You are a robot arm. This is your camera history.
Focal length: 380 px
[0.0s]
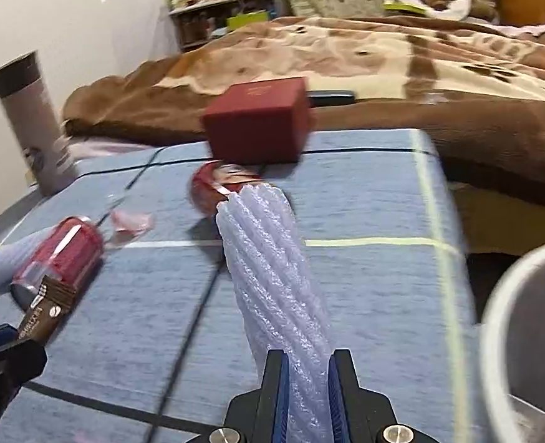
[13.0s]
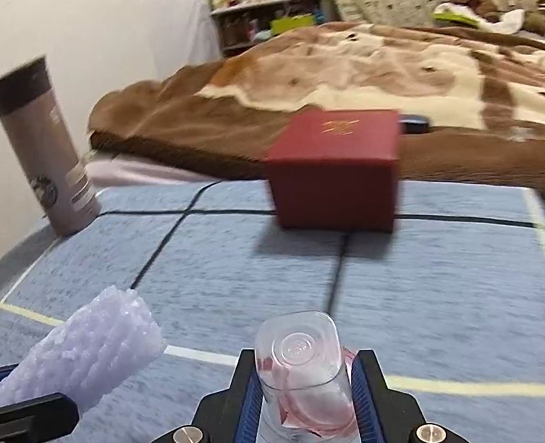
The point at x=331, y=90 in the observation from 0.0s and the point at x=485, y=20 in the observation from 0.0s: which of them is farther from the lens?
Out of the point at x=331, y=90 in the observation from 0.0s and the point at x=485, y=20 in the observation from 0.0s, the one further from the camera is the point at x=485, y=20 in the observation from 0.0s.

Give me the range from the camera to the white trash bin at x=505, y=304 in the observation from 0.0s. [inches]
The distance between the lens and the white trash bin at x=505, y=304 in the observation from 0.0s is 7.8 inches.

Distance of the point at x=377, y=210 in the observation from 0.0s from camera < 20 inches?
yes

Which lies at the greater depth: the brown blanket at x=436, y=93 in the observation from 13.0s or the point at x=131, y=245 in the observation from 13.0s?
Of the brown blanket at x=436, y=93 in the observation from 13.0s and the point at x=131, y=245 in the observation from 13.0s, the one sitting further away is the brown blanket at x=436, y=93 in the observation from 13.0s.

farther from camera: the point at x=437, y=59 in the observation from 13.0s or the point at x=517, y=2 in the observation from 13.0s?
Between the point at x=437, y=59 in the observation from 13.0s and the point at x=517, y=2 in the observation from 13.0s, the one lying at greater depth is the point at x=517, y=2 in the observation from 13.0s.

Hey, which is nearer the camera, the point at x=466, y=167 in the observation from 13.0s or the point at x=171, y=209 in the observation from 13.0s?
Of the point at x=466, y=167 in the observation from 13.0s and the point at x=171, y=209 in the observation from 13.0s, the shallower in depth is the point at x=171, y=209 in the observation from 13.0s.

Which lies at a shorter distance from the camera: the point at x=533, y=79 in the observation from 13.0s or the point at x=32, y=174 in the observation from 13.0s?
Of the point at x=533, y=79 in the observation from 13.0s and the point at x=32, y=174 in the observation from 13.0s, the one in front from the camera's view is the point at x=32, y=174 in the observation from 13.0s.

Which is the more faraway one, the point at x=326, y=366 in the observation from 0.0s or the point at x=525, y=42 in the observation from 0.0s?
Between the point at x=326, y=366 in the observation from 0.0s and the point at x=525, y=42 in the observation from 0.0s, the one lying at greater depth is the point at x=525, y=42 in the observation from 0.0s.

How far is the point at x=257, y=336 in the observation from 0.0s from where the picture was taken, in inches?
From the look of it, the point at x=257, y=336 in the observation from 0.0s is 5.2 inches from the camera.

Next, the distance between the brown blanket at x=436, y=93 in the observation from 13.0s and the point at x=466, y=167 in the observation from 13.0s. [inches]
Measured point to point, the brown blanket at x=436, y=93 in the observation from 13.0s and the point at x=466, y=167 in the observation from 13.0s are 13.5 inches apart.

